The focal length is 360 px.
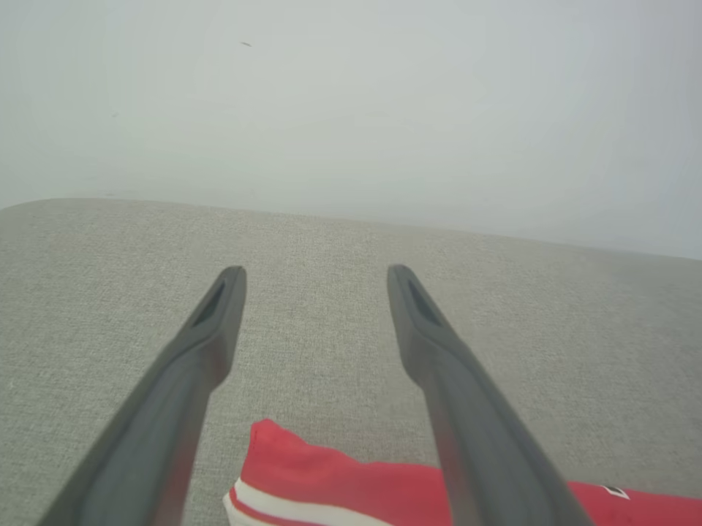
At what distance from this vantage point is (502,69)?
513 mm

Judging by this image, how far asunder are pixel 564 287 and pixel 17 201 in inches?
34.94

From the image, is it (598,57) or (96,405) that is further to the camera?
(598,57)

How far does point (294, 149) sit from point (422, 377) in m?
0.54

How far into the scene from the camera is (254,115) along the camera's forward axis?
53.5cm

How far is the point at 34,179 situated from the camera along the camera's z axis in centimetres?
58.7

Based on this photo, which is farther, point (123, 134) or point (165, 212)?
point (123, 134)

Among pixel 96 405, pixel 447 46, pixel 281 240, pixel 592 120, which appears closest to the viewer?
pixel 96 405

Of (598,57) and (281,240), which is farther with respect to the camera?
(598,57)

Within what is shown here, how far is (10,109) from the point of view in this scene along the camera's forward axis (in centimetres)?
51.5

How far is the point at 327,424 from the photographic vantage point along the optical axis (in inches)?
8.77

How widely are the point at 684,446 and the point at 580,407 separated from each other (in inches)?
2.74

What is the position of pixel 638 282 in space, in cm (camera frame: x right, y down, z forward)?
(32.0, 2.2, 40.7)

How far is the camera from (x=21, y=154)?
0.56 meters

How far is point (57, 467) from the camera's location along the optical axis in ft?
0.59

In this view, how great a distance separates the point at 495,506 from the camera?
2.14 inches

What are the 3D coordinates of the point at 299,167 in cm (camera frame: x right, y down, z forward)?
(-8.6, -15.9, 58.7)

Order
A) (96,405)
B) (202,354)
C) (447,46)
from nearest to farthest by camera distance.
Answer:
(202,354) < (96,405) < (447,46)

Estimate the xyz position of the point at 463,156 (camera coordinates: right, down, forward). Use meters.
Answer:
(0.184, -0.174, 0.588)

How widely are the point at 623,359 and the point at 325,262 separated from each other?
10.55 inches

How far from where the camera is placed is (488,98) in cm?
53.7

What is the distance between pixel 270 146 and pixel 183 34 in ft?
0.63

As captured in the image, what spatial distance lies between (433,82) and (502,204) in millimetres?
251
